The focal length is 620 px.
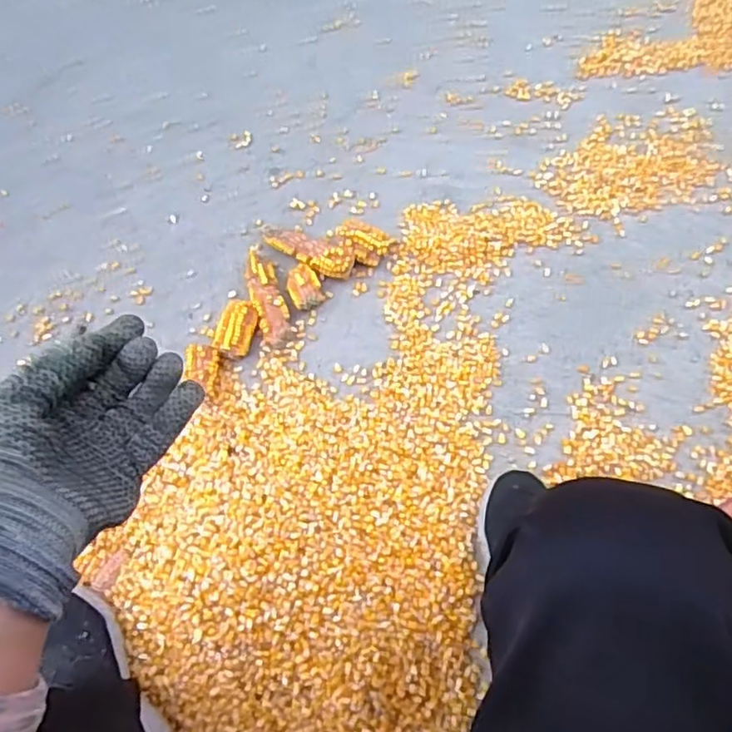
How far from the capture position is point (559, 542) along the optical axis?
11.59 inches

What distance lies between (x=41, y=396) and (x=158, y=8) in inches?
43.48

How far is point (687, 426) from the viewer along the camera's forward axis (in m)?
0.760

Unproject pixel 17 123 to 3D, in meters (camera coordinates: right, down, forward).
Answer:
(-0.576, -0.401, 1.026)

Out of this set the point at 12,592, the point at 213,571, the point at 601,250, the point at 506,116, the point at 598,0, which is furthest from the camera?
the point at 598,0

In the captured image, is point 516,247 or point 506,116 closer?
point 516,247

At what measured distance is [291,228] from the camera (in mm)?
900

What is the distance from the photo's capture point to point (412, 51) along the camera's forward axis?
3.407 ft

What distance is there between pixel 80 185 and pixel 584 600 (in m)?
0.957

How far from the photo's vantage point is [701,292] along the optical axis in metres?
0.834

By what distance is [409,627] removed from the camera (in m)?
0.669

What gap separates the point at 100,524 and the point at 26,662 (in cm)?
6.3

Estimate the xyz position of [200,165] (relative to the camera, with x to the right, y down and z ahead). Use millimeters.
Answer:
(-259, -313, 969)

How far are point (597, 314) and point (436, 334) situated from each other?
0.219m

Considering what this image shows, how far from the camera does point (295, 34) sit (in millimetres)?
1070

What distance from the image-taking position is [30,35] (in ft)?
3.747

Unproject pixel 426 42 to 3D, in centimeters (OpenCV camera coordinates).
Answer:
(10.1, -54.5, 104.5)

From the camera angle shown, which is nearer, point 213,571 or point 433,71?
point 213,571

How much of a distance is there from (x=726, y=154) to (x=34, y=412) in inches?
39.35

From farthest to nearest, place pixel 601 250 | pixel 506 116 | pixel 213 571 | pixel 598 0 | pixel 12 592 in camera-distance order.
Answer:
1. pixel 598 0
2. pixel 506 116
3. pixel 601 250
4. pixel 213 571
5. pixel 12 592

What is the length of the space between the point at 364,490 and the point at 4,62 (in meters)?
1.009

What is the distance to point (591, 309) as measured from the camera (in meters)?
0.834
